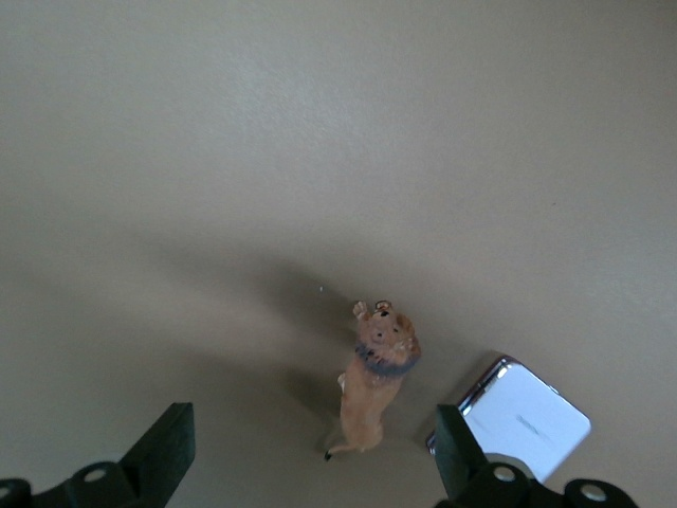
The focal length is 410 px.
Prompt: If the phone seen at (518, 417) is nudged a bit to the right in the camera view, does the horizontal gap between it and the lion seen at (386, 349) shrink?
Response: no

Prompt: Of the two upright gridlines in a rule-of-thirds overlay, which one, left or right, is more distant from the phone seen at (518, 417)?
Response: left

